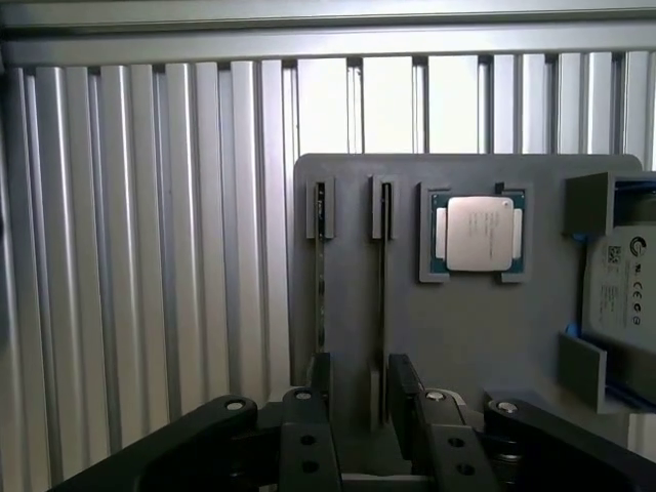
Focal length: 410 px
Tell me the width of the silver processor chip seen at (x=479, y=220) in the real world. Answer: 0.038 m
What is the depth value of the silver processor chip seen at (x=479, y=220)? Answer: 0.225 m
